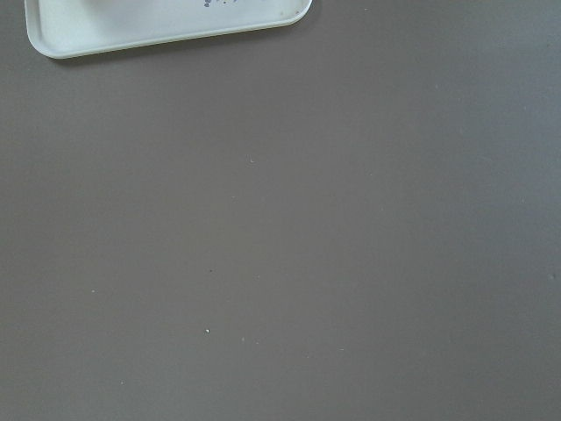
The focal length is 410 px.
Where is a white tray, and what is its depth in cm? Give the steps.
Position in the image: (166, 25)
Endpoints: (26, 29), (256, 29)
Apparent size = 256 - 26 = 230 px
Real size ≈ 24.6 cm
Distance = focal length × real size / apparent size = 410 × 24.6 / 230 = 43.9 cm
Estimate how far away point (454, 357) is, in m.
0.41
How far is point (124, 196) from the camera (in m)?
0.43
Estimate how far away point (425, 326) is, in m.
0.41
